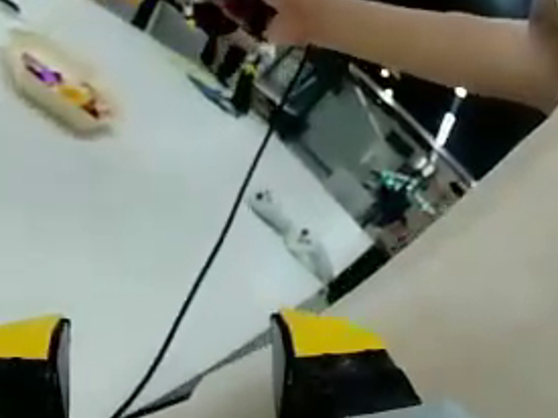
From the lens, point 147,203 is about fifty-two centimetres away.
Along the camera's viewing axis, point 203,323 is forty-three centimetres out.
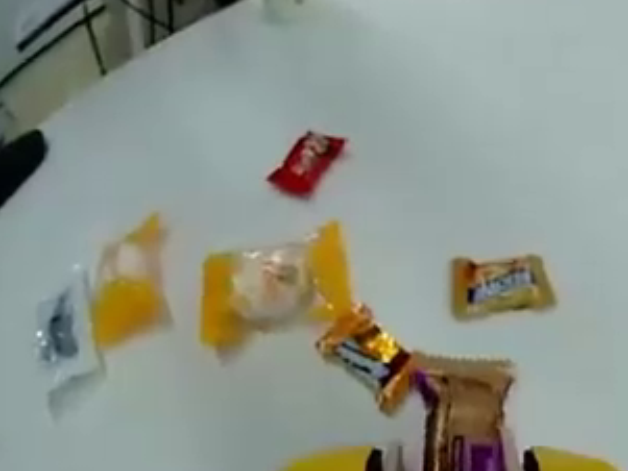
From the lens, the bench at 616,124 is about twenty-one centimetres away.
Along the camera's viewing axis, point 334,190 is twenty-four centimetres out.
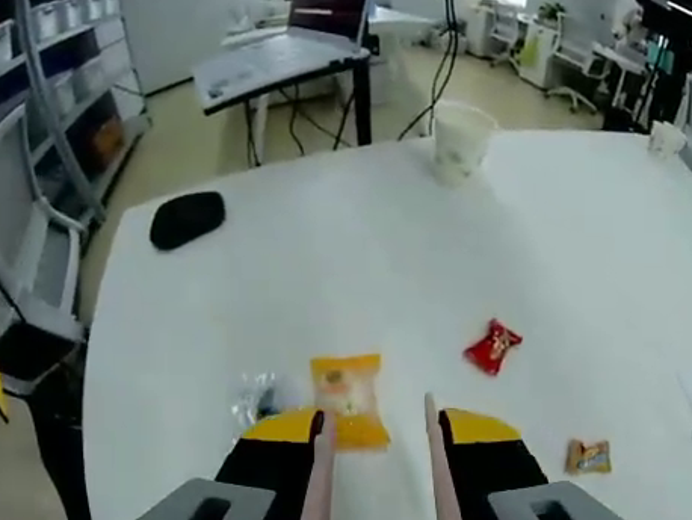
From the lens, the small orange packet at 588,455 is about fifteen centimetres away.
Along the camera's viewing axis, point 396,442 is nineteen centimetres out.
